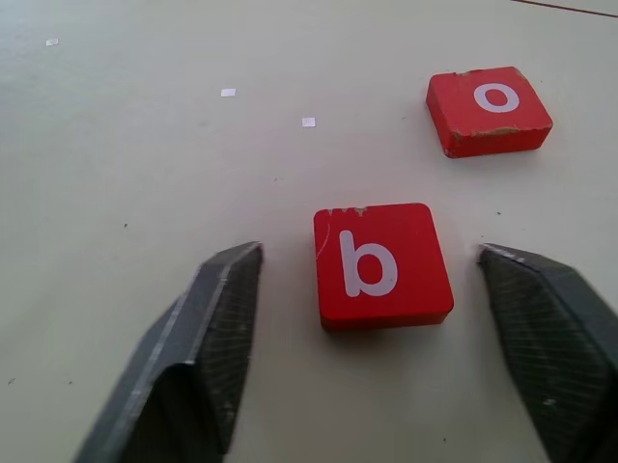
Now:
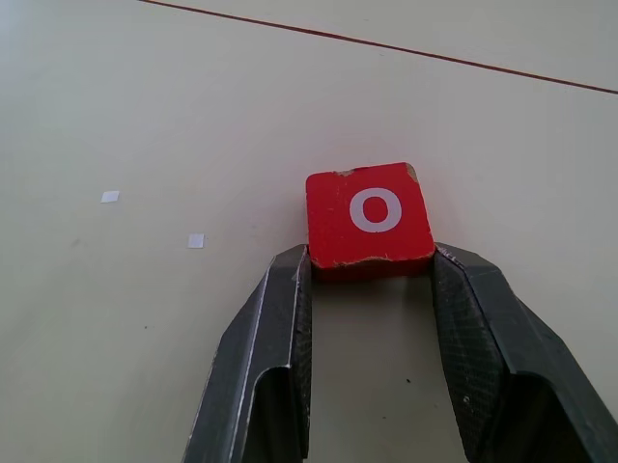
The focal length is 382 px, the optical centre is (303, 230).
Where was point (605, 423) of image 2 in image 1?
on the gripper
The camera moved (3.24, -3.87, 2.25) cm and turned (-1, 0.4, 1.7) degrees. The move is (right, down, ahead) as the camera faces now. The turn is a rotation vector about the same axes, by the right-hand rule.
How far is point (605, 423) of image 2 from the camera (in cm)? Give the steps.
Same point in image 1: it moves with the camera, so can't triangulate
Depth: about 5.3 cm
